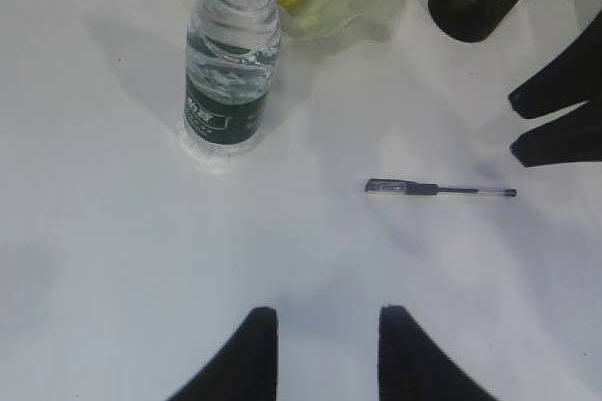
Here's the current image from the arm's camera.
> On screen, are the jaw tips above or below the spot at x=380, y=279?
below
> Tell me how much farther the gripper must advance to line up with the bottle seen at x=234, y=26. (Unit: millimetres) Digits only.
194
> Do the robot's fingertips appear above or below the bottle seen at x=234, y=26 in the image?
below
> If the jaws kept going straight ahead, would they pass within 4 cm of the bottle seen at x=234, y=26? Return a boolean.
false
